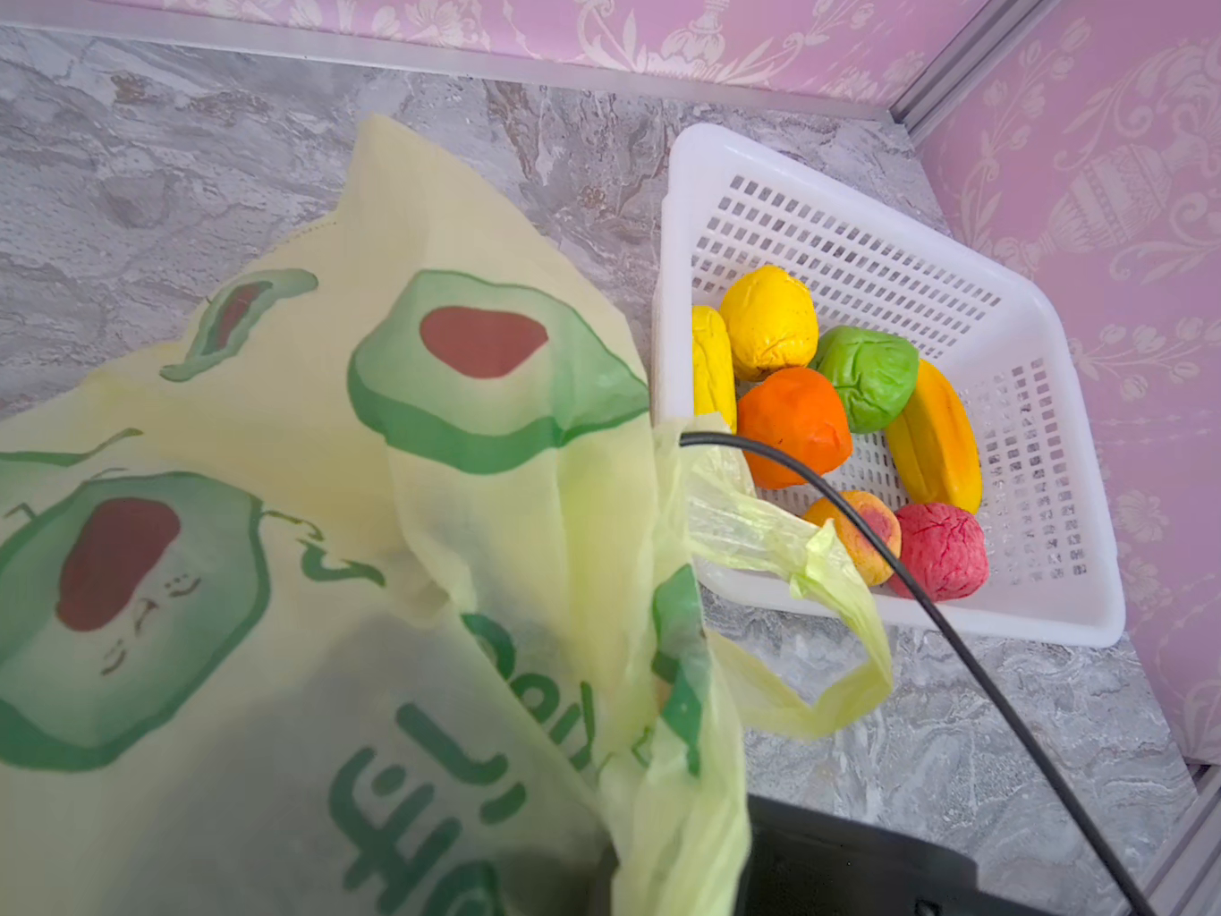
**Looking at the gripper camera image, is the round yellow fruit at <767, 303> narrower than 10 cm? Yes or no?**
Yes

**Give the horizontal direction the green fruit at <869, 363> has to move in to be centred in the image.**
Left

